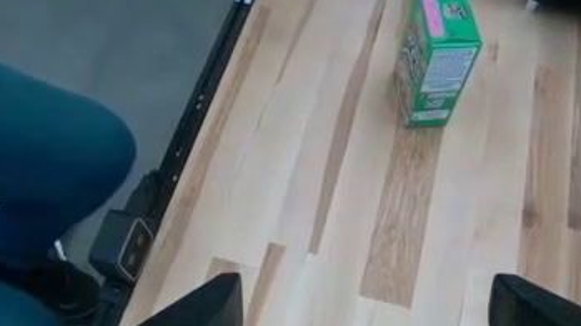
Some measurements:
- the surface at (57, 30) z-depth (centimetres): 169
- depth of the surface at (282, 170) (centimetres): 52
- the surface at (335, 122) camera depth (centimetres): 55
- the surface at (506, 163) range from camera (centimetres): 53
- range to the surface at (352, 258) (centimetres): 48
- greater camera distance (the surface at (248, 113), the surface at (471, 311)): surface at (248, 113)
